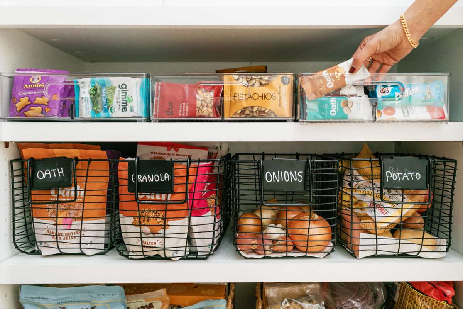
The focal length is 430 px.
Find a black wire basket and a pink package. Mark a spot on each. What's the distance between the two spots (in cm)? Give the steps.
Black wire basket: pixel (396, 204), depth ≈ 74.6 cm
Pink package: pixel (204, 208), depth ≈ 73.0 cm
Gap in the image plane ≈ 33.3 cm
Depth gap = 74.6 - 73.0 = 1.6 cm
Total distance = √(gap in the image plane² + depth gap²) = √(33.3² + 1.6²) = 33.3 cm
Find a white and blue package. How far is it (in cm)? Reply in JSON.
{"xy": [111, 97], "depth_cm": 72.6}
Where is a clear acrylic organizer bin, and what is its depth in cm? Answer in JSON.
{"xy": [373, 97], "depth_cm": 71.3}
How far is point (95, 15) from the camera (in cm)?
70.6
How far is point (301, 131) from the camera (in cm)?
71.0
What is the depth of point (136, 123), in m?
0.719
